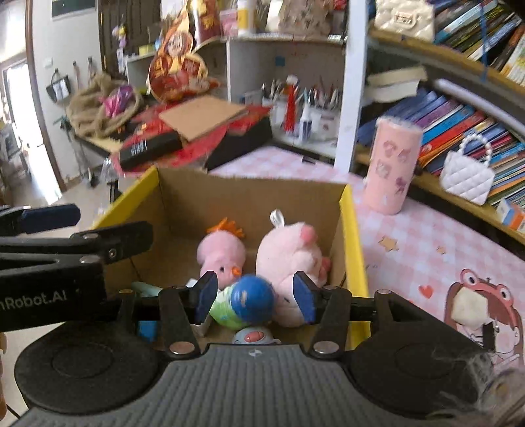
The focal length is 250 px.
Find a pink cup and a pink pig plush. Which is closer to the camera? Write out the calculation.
Pink cup: at (392, 165), depth ≈ 35.3 cm
Pink pig plush: at (292, 253), depth ≈ 23.8 cm
Compare the depths: 23.8 < 35.3
Closer: pink pig plush
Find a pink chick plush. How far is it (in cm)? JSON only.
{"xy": [221, 251], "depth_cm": 27.2}
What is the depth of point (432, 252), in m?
0.326
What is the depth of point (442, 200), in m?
0.419
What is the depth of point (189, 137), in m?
0.563
